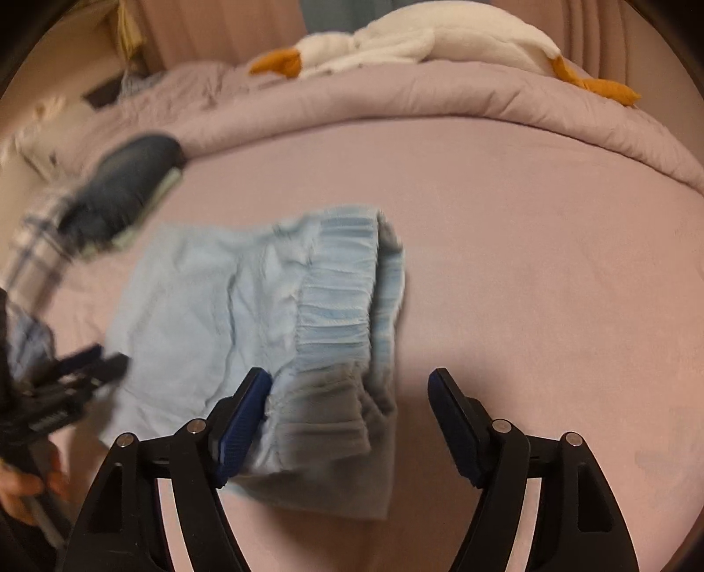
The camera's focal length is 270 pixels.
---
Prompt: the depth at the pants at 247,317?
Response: 151 millimeters

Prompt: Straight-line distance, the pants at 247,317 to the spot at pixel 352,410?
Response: 89 millimeters

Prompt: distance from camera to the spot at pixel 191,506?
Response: 39 millimeters

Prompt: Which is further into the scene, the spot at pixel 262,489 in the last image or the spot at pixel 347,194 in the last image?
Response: The spot at pixel 347,194 in the last image

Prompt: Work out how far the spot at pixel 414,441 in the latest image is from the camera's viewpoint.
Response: 105 millimeters

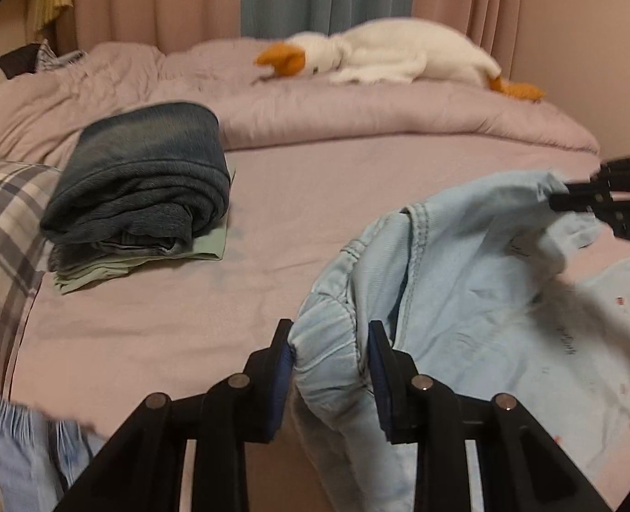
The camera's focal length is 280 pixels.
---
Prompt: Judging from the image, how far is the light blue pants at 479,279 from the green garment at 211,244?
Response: 220 millimeters

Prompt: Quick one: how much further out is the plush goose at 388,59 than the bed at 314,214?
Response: 194 millimeters

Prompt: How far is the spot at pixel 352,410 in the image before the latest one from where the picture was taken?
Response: 93 millimeters

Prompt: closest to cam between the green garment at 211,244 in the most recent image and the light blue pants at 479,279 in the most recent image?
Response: The light blue pants

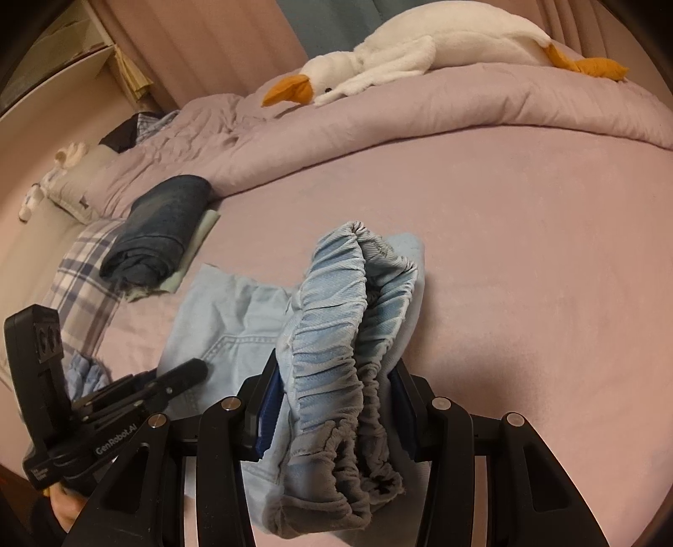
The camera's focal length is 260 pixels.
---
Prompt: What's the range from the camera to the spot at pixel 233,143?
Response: 458 millimeters

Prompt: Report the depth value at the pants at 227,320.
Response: 189 millimeters

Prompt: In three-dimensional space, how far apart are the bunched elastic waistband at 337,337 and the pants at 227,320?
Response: 130 millimeters

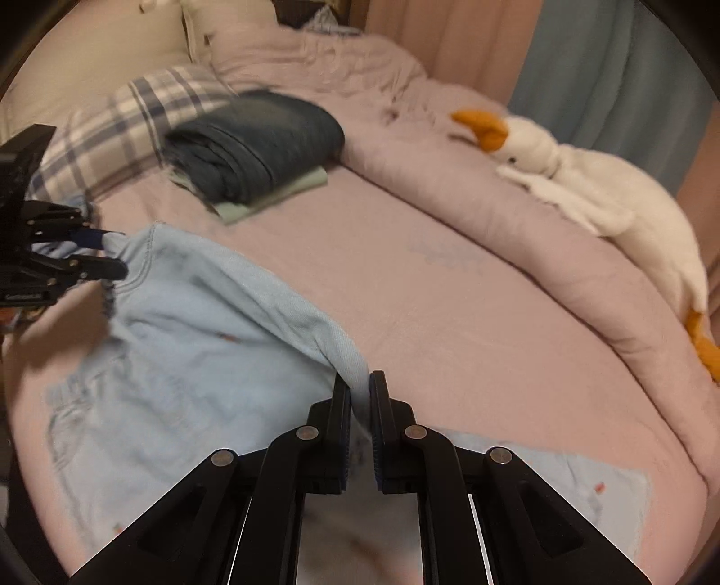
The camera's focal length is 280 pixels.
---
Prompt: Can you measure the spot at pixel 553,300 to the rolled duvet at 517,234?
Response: 97 millimeters

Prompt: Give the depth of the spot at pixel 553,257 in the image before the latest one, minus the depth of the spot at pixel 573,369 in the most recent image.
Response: -86 millimeters

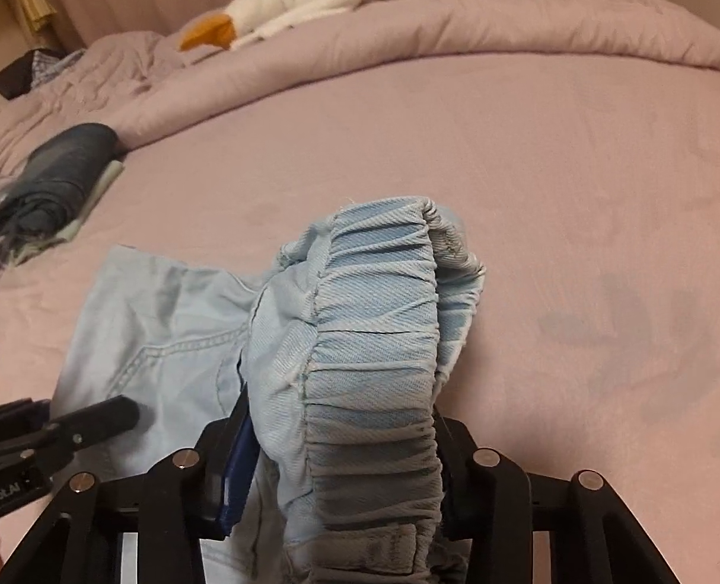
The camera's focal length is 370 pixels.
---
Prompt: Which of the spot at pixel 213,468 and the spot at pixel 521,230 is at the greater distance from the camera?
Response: The spot at pixel 521,230

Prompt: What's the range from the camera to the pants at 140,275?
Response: 211 millimeters

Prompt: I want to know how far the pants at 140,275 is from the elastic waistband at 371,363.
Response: 194 millimeters

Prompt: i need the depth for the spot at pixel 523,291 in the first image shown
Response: 135 millimeters

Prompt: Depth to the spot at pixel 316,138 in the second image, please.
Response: 391 millimeters

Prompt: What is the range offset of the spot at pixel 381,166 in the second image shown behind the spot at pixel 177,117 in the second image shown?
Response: 113 millimeters

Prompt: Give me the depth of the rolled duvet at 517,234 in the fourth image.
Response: 311 millimeters

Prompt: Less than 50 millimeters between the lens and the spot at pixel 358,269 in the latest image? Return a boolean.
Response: False

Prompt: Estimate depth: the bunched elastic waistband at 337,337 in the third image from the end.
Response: 89 millimeters

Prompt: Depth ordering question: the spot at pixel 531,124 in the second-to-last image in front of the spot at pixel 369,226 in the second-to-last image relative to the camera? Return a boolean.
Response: False

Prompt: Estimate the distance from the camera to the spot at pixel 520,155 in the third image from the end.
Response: 212 millimeters

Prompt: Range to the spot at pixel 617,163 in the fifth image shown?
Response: 206 millimeters

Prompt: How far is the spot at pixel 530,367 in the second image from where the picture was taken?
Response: 131 millimeters

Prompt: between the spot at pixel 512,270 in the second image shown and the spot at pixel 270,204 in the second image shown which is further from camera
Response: The spot at pixel 270,204 in the second image shown

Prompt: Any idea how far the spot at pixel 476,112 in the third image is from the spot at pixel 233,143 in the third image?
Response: 455 millimeters

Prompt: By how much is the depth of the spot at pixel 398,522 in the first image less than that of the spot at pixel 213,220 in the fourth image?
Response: 209 millimeters

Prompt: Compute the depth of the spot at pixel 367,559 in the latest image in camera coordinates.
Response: 74 millimeters

